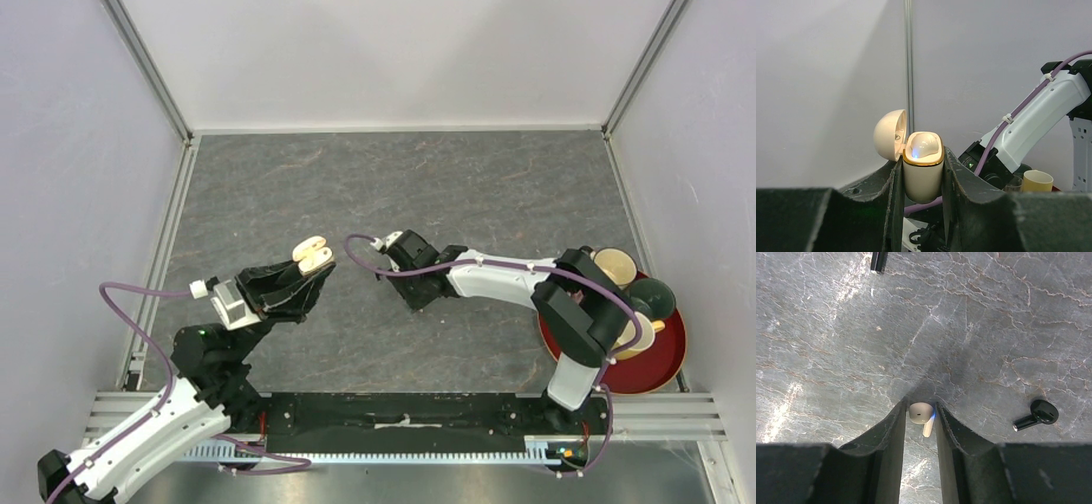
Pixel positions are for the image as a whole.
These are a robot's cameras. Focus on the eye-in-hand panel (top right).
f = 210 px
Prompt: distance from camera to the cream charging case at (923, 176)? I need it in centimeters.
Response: The cream charging case at (923, 176) sits about 10.3 cm away.

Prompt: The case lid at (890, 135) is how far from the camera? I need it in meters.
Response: Roughly 0.102 m from the viewpoint.

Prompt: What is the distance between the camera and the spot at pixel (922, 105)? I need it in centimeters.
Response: The camera is 103.6 cm from the spot at pixel (922, 105).

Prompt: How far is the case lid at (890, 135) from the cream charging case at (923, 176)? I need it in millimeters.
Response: They're about 26 mm apart.

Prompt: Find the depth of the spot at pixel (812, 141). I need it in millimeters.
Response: Depth: 694 mm.

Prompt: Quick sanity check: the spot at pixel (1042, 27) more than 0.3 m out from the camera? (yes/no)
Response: Yes.

